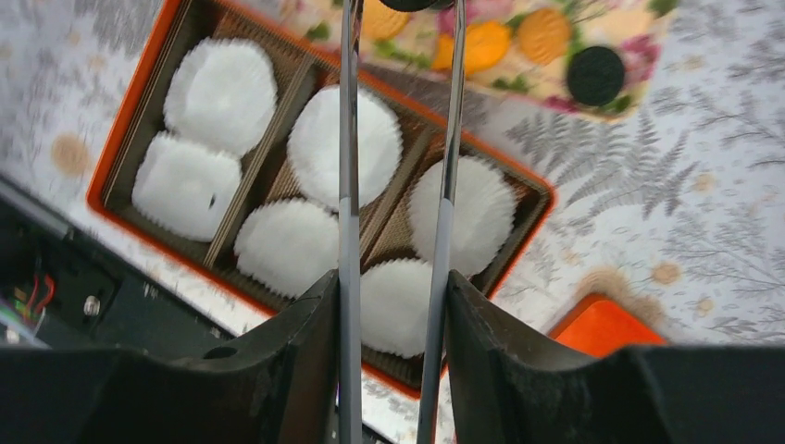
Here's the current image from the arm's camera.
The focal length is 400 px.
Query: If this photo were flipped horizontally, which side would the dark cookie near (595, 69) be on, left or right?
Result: left
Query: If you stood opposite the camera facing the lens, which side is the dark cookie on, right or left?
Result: left
